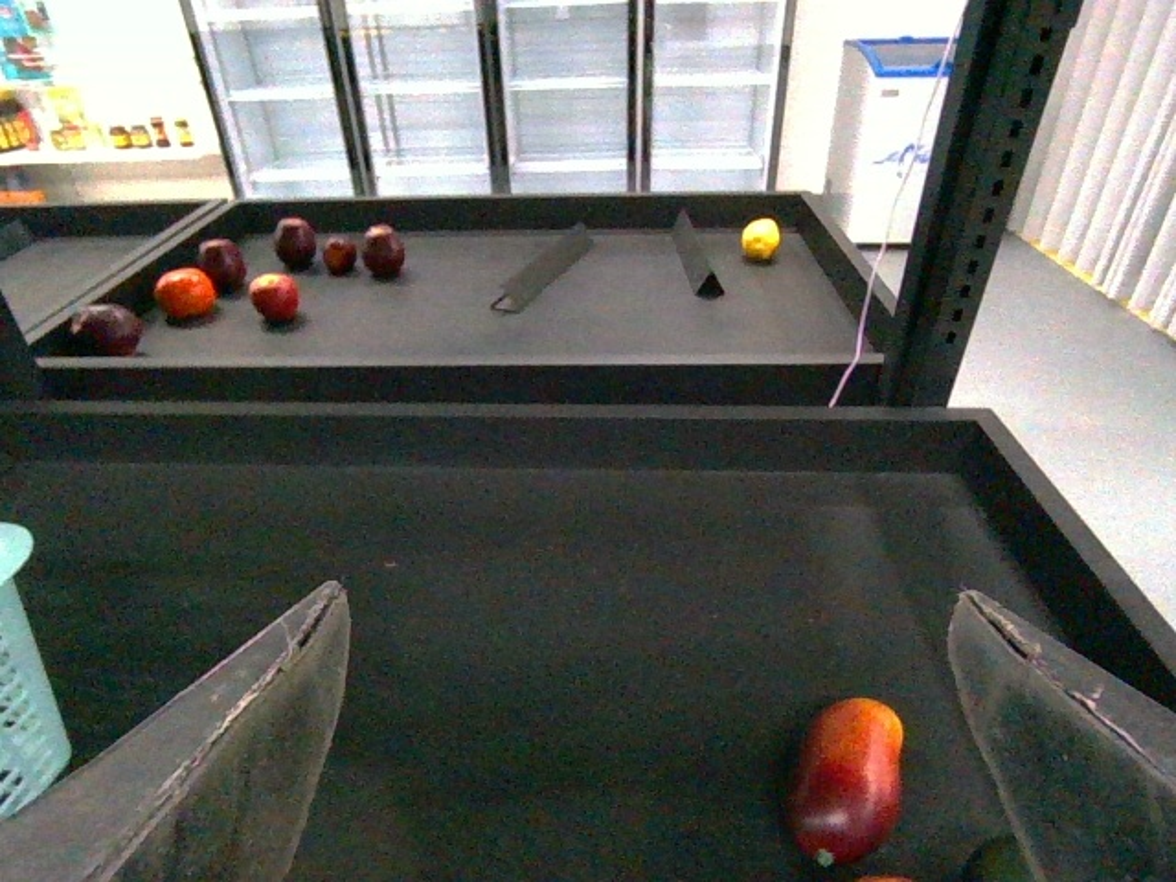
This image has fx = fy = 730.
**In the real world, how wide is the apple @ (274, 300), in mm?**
Width-wise, the apple @ (274, 300) comes in at 71 mm.

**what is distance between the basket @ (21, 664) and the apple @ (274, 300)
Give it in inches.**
The direct distance between the basket @ (21, 664) and the apple @ (274, 300) works out to 31 in.

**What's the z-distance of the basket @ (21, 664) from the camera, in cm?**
Measured from the camera, the basket @ (21, 664) is 45 cm away.

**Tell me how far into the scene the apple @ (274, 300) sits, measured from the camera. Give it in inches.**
From where the picture was taken, the apple @ (274, 300) is about 45 in away.

